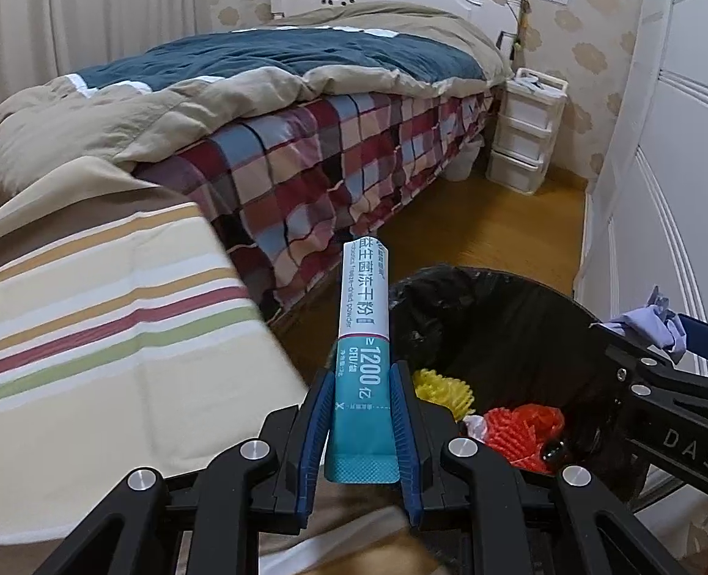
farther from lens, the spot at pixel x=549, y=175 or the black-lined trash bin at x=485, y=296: spot at pixel x=549, y=175
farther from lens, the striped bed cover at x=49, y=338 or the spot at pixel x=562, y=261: spot at pixel x=562, y=261
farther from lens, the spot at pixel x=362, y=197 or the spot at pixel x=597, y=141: spot at pixel x=597, y=141
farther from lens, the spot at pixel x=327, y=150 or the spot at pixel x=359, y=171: spot at pixel x=359, y=171
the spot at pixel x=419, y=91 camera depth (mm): 811
